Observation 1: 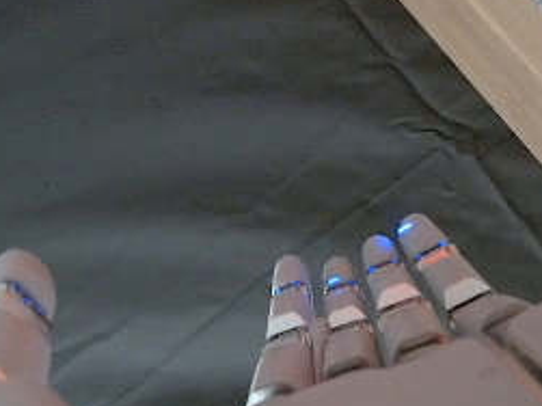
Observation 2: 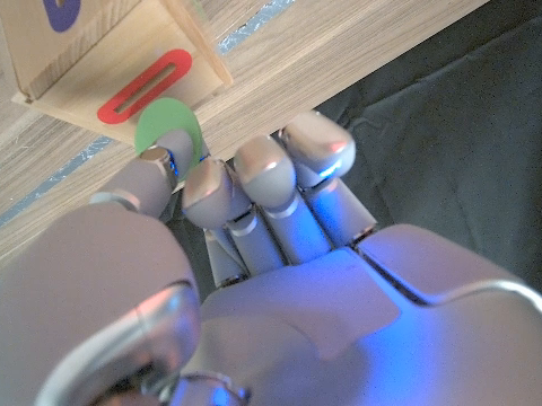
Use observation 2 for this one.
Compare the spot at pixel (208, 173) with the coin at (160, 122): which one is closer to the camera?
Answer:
The spot at pixel (208, 173)
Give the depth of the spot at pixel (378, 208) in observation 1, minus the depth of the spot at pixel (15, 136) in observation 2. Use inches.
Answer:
15.4 inches
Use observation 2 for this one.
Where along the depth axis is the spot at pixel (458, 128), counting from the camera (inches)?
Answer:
18.2 inches
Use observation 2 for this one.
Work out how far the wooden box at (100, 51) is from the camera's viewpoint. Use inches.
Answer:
4.3 inches
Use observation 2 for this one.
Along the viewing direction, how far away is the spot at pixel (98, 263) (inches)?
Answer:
1.8 inches
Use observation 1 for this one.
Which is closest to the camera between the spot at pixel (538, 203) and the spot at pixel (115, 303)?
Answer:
The spot at pixel (538, 203)
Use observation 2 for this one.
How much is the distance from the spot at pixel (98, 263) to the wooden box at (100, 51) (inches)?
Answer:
4.2 inches
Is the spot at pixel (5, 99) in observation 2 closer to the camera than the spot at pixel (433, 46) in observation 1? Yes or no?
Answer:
Yes
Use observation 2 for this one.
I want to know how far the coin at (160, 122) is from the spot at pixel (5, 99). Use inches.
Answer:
7.5 inches
